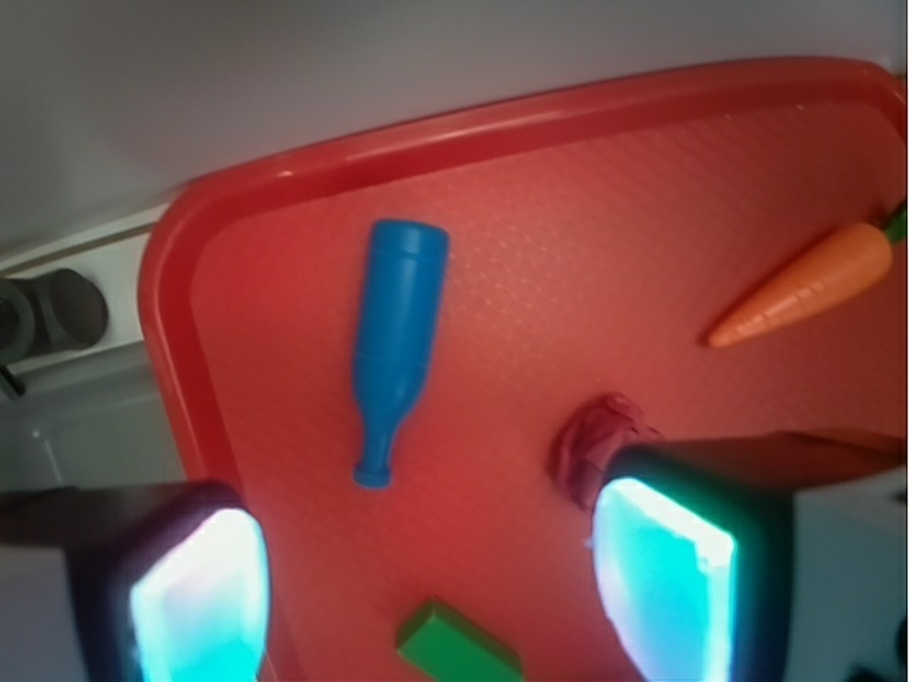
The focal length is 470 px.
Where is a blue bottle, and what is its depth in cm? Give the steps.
Position in the image: (408, 252)
Opposite edges: (374, 488), (412, 222)
Span in pixels = sqrt((412 - 374)^2 + (488 - 222)^2) = 269 px
Actual span ≈ 11.4 cm
Depth = focal length * actual span / span in pixels = 470 * 11.4 / 269 = 19.9 cm
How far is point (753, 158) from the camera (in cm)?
20.4
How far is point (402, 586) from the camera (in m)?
0.23
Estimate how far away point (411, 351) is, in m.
0.19
